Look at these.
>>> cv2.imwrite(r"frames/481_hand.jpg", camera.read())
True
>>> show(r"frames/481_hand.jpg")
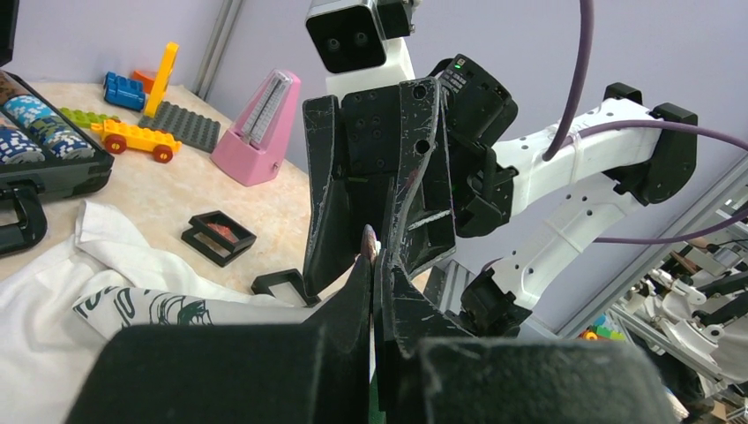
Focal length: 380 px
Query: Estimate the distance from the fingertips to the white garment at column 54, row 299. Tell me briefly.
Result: Around 365mm, I'd say.
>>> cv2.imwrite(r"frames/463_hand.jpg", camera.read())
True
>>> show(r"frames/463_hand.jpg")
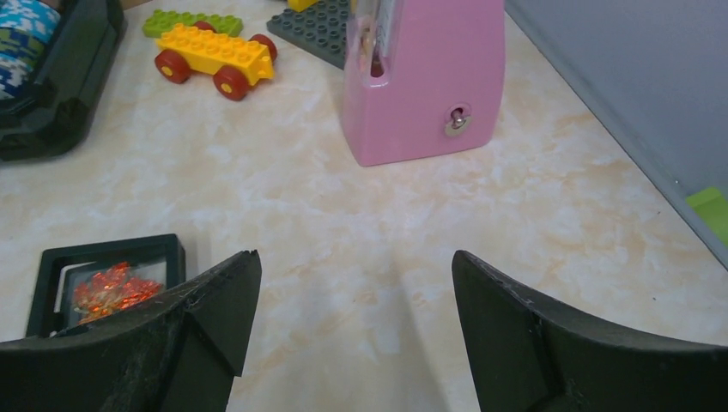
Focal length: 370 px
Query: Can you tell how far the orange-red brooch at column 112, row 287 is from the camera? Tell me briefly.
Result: 208mm or so.
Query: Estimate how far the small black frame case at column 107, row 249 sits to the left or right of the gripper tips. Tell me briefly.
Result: Looks like 144mm to the left.
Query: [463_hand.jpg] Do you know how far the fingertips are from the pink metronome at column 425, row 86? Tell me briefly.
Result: Looks like 133mm.
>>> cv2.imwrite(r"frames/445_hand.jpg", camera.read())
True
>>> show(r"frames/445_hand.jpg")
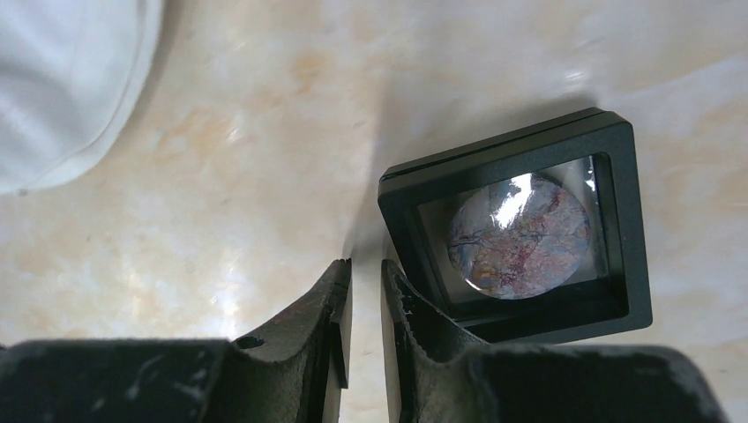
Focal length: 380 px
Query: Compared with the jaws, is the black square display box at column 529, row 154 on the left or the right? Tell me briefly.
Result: Right, that's it.
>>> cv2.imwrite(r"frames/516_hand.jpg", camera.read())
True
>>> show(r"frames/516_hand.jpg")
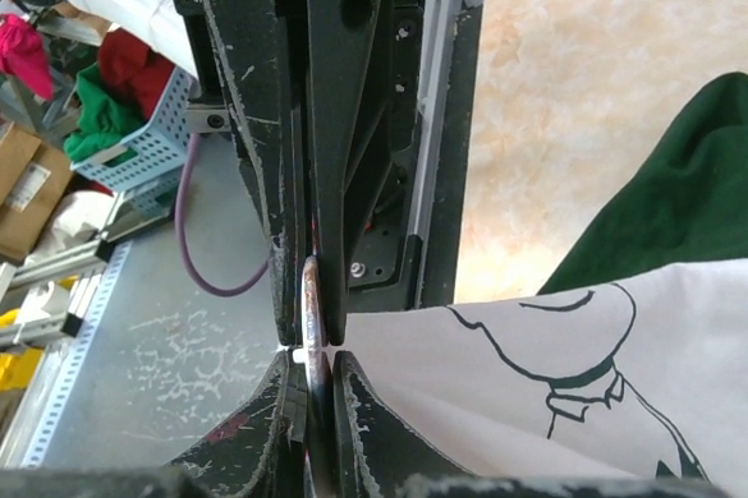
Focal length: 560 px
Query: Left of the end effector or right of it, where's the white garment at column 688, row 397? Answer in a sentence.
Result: I'd say right.
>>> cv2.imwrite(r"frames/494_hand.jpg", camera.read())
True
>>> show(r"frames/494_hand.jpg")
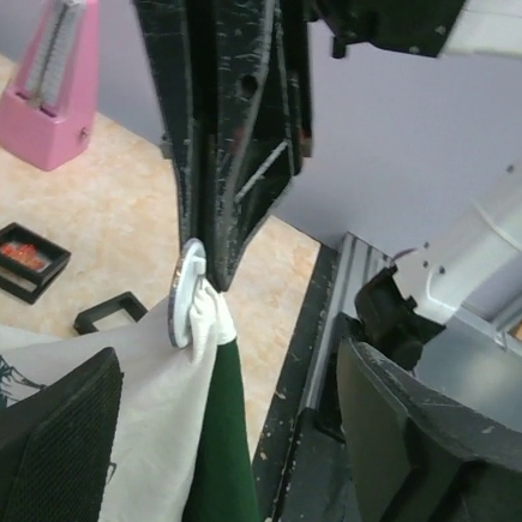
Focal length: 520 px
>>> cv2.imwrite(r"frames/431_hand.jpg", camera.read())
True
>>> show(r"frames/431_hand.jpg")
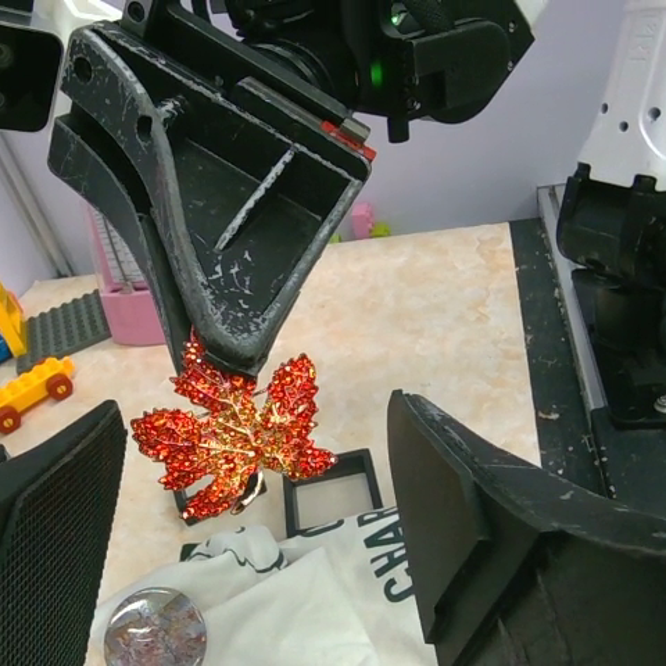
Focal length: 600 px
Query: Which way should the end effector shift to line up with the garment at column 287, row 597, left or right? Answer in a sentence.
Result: Pretty sure it's right.
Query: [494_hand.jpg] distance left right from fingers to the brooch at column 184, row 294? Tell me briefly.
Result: Maybe 19mm to the left.
